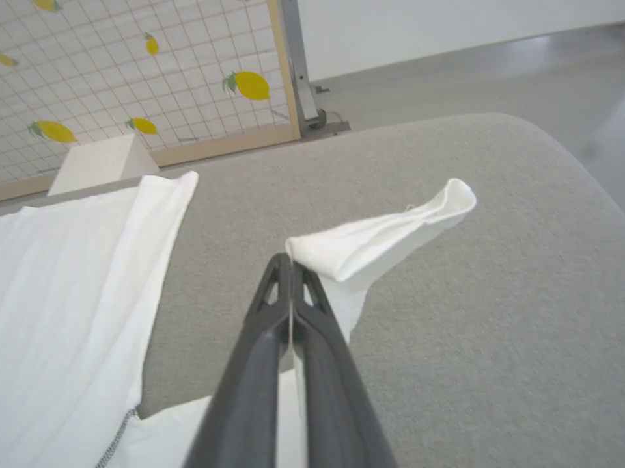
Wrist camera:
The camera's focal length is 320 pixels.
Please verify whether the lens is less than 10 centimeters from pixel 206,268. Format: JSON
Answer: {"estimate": false}
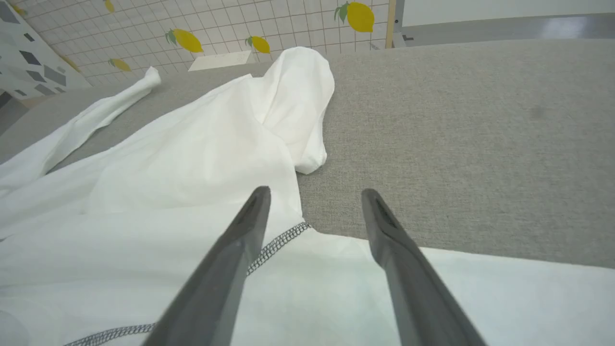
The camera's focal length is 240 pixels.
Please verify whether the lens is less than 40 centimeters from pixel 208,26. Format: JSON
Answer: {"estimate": false}
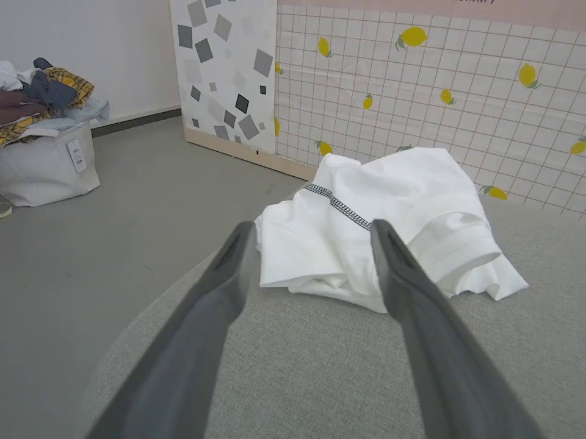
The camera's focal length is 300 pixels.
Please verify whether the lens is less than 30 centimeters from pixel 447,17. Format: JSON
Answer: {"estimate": false}
